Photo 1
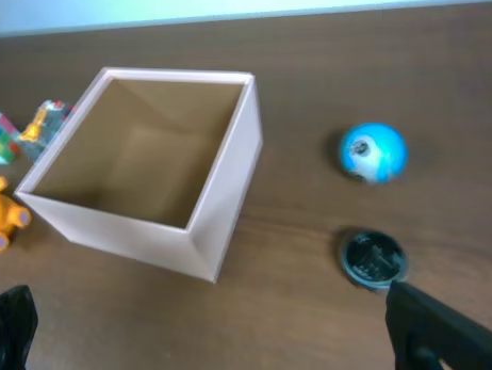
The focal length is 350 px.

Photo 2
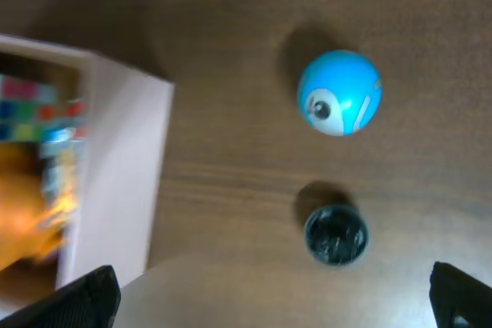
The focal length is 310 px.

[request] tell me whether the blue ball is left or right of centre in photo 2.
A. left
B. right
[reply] B. right
